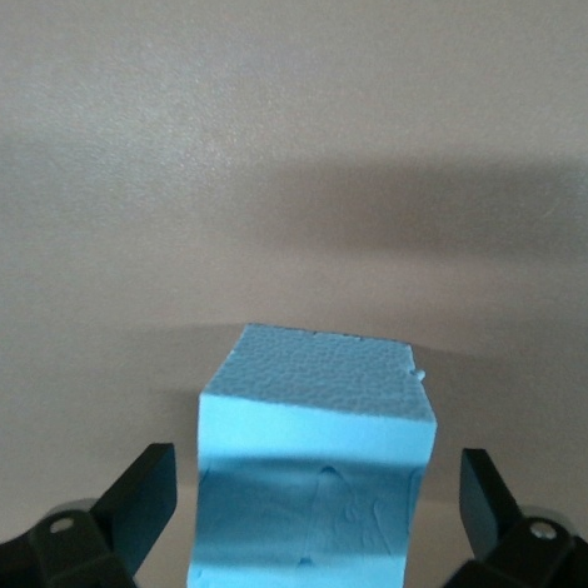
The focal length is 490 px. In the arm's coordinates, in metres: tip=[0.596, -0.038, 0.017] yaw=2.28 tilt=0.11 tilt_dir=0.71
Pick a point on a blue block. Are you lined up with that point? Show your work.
Blue block: pixel (313, 488)
Spot straight below the gripper: (318, 476)
Gap right in the picture: about 0.001 m
Gap up in the picture: about 0.019 m, after correcting for the viewing angle (in raw pixels, the point is below the landing spot)
Picture right, in the arm's axes = (cos(yaw), sin(yaw)) = (cos(2.28), sin(2.28)) = (-0.651, 0.759)
Picture up, in the arm's axes = (-sin(yaw), cos(yaw)) = (-0.759, -0.651)
Move = gap right * picture right + gap up * picture up = 0.001 * (-0.651, 0.759) + 0.019 * (-0.759, -0.651) = (-0.015, -0.012) m
New position = tip + move = (0.596, -0.038) + (-0.015, -0.012) = (0.581, -0.050) m
Length of the move = sqrt((-0.015)^2 + (-0.012)^2) = 0.019 m
Lined up (within 0.02 m)? 0.019 < 0.02, so yes
